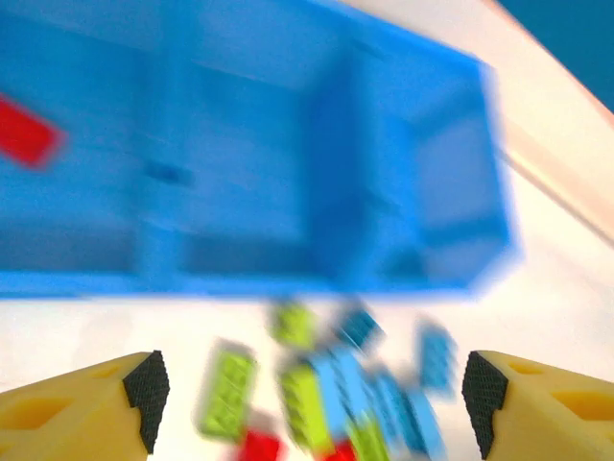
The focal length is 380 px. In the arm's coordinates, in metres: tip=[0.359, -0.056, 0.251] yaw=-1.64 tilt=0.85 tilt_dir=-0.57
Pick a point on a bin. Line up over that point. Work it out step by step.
Bin: pixel (288, 115)
Where the gripper would land: (169, 345)
Offset right in the picture ≈ 0.098 m
Offset up in the picture ≈ 0.227 m
Picture right, in the arm's axes = (cos(yaw), sin(yaw)) = (cos(-1.64), sin(-1.64)) = (-0.069, -0.998)
Picture up, in the arm's axes = (-sin(yaw), cos(yaw)) = (0.998, -0.069)
Move = offset right × picture right + offset up × picture up = 0.098 × (-0.069, -0.998) + 0.227 × (0.998, -0.069) = (0.220, -0.113) m
Target = tip + move = (0.359, -0.056) + (0.220, -0.113) = (0.579, -0.169) m
Distance to move = √(0.220² + (-0.113)²) = 0.247 m
Lined up to begin with (within 0.02 m)? 0.247 ≥ 0.02, so no
